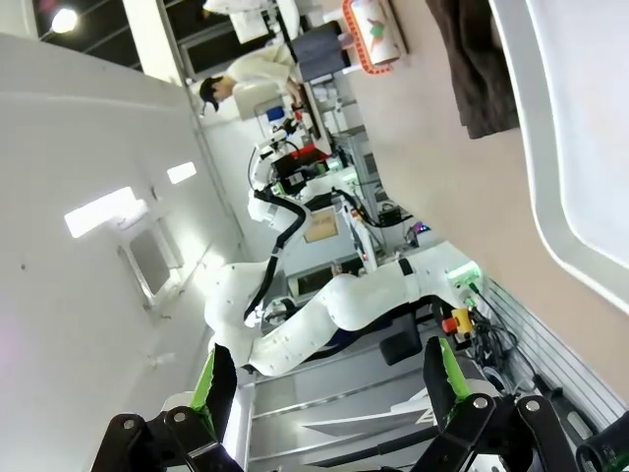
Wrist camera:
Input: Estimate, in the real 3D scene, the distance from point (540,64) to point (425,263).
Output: About 67.6 centimeters apart.
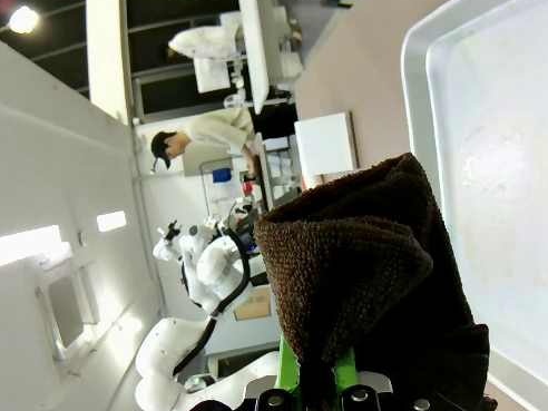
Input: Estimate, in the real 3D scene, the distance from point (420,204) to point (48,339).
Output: About 317.0 centimeters apart.
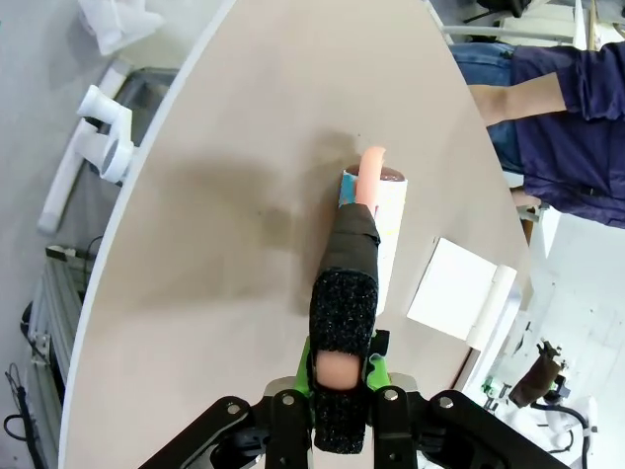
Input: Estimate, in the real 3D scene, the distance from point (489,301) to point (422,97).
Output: About 25.3 centimeters apart.
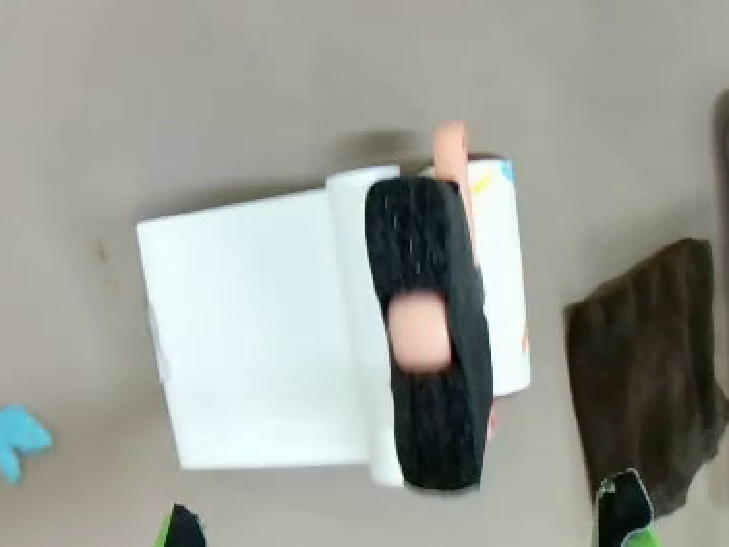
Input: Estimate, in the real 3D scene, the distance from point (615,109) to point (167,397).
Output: About 32.5 centimeters apart.
